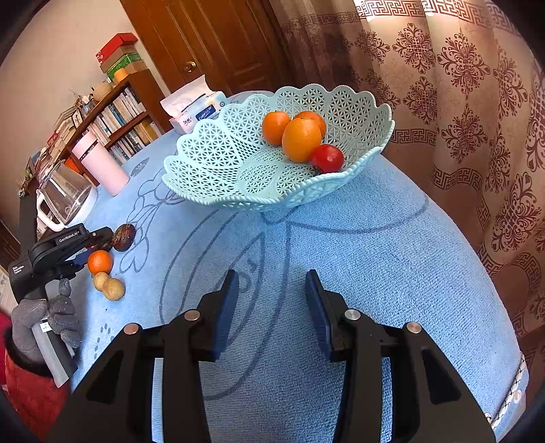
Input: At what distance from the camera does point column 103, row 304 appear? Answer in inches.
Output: 7.1 in
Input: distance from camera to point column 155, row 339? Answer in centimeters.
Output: 6.6 cm
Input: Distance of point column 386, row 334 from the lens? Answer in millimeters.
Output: 66 mm
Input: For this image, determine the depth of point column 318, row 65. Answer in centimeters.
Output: 65.9 cm
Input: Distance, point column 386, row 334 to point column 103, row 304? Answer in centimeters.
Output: 28.0 cm
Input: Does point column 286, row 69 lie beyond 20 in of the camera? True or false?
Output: True
